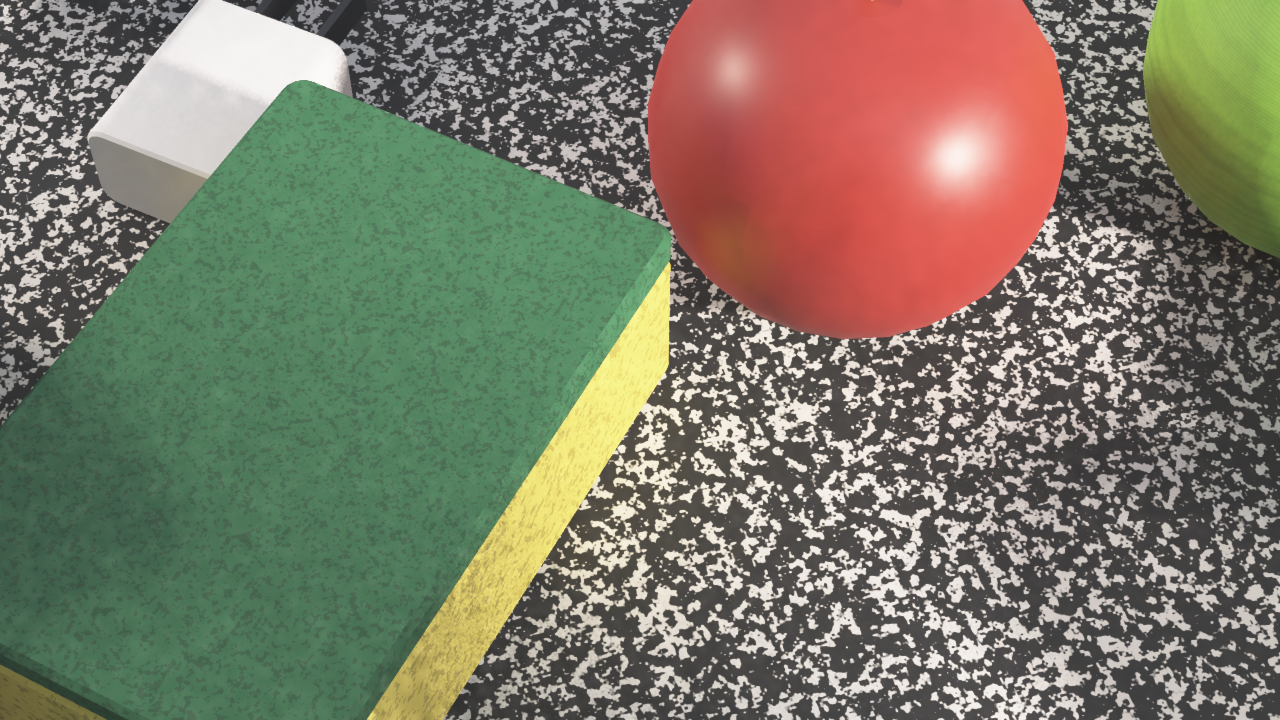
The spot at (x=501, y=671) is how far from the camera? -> 33 centimeters
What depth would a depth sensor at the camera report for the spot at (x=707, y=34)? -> 34 centimeters
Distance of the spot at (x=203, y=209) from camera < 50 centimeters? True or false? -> True
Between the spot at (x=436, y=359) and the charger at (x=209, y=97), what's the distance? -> 8 centimeters
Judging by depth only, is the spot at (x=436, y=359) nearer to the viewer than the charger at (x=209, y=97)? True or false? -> True
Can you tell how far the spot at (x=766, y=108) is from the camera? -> 33 centimeters
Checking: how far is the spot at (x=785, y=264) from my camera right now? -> 33 centimeters
